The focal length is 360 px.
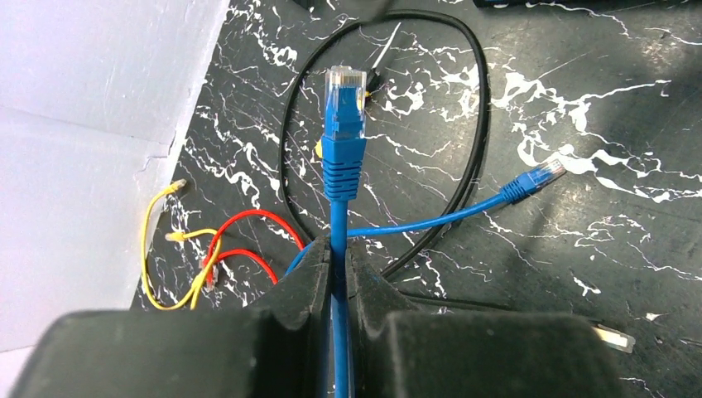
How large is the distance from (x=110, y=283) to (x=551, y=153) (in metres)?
0.734

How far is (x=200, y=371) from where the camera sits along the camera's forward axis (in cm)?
3.1

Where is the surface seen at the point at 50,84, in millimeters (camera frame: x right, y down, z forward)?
(-392, -157, 471)

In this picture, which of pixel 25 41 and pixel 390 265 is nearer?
pixel 390 265

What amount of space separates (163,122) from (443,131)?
0.484 metres

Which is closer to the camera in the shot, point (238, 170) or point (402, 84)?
point (402, 84)

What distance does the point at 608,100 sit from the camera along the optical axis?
0.756 ft

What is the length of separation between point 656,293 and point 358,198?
23.0 centimetres

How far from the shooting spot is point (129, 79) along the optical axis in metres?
0.525

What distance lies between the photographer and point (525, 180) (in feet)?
0.810

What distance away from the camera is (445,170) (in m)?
0.298

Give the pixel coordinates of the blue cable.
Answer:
(339,200)

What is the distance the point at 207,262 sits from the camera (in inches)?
19.49

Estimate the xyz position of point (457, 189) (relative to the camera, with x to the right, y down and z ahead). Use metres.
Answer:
(0.088, -0.010, 0.279)

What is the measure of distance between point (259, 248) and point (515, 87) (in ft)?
1.076

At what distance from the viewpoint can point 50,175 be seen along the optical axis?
0.521 metres

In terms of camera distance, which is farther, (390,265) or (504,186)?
(390,265)

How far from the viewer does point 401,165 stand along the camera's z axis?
326 mm
